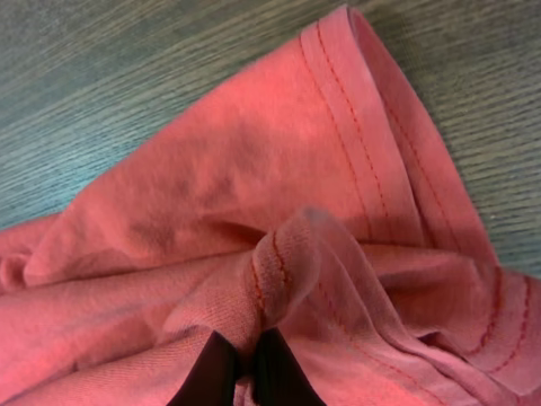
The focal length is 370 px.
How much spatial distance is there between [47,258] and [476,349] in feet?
0.522

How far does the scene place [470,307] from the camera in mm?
104

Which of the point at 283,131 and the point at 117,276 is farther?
the point at 117,276

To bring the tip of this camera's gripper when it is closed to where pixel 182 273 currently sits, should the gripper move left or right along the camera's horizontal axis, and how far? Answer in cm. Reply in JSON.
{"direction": "left", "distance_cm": 2.7}

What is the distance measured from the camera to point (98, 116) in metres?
0.152

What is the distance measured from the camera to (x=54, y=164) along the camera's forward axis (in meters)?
0.161

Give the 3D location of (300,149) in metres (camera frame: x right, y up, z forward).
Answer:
(0.009, 0.017, 0.114)

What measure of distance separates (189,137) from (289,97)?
1.48 inches

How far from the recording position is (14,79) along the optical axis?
16.5 cm

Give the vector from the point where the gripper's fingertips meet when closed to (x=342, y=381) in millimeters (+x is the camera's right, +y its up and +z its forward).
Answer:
(27, -21, 19)

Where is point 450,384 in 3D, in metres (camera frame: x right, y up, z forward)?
(0.052, -0.053, 0.108)

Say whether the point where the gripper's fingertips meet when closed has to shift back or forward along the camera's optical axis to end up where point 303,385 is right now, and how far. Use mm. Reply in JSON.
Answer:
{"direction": "back", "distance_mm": 34}

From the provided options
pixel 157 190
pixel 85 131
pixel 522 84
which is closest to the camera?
pixel 522 84

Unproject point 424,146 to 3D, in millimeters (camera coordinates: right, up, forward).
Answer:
(44, 16, 107)

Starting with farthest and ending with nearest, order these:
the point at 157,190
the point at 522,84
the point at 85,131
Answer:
the point at 85,131 → the point at 157,190 → the point at 522,84

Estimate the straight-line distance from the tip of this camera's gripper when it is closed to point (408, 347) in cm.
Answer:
4.6

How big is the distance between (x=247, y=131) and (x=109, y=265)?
79 mm

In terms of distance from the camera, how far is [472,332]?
0.338 feet

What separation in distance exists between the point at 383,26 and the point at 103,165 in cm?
12.0

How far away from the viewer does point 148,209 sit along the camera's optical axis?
0.130 meters

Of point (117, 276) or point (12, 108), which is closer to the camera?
point (117, 276)

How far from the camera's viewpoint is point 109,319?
0.140 metres

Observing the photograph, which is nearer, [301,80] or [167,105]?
[301,80]

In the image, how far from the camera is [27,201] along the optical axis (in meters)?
0.169

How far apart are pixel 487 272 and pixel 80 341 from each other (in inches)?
5.91

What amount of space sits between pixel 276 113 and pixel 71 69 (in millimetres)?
102

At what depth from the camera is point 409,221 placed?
11.0cm
